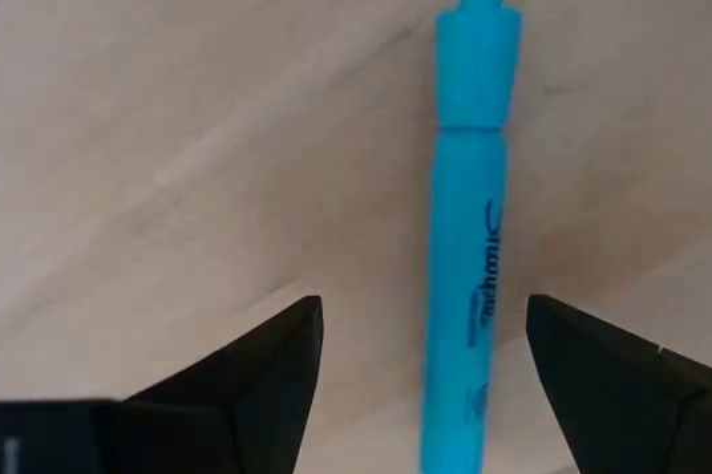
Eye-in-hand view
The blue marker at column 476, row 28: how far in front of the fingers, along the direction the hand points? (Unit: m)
0.007 m forward.

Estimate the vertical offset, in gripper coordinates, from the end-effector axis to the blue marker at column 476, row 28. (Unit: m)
0.067 m up.

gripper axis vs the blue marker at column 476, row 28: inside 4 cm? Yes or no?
no

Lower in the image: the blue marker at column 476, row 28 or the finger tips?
The finger tips.

